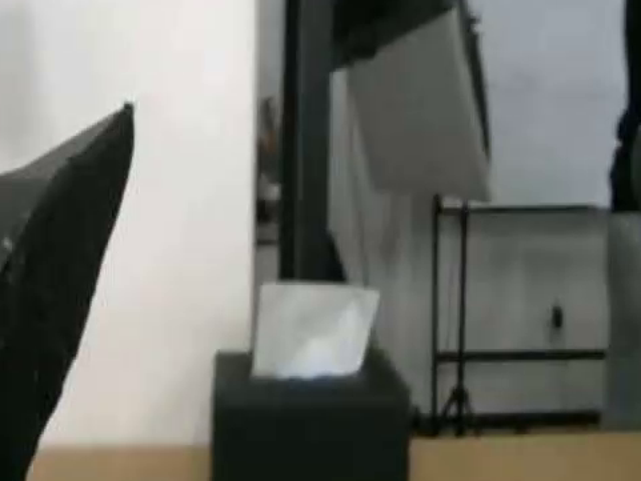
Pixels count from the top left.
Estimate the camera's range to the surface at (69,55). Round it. 76cm
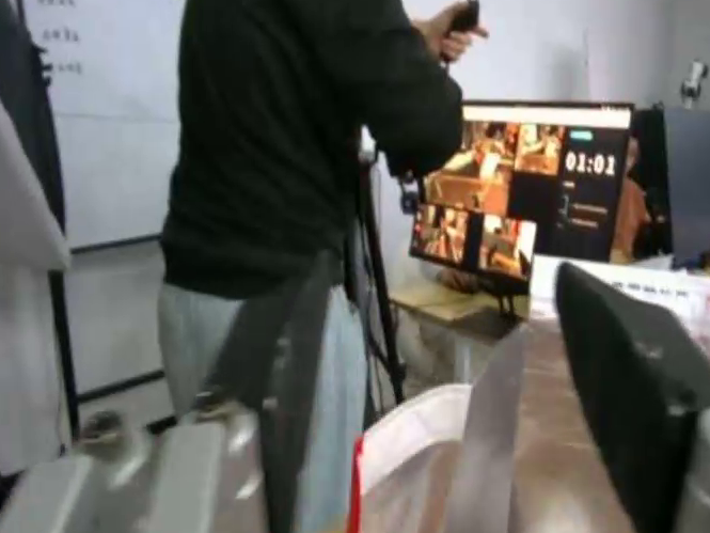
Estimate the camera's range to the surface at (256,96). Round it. 85cm
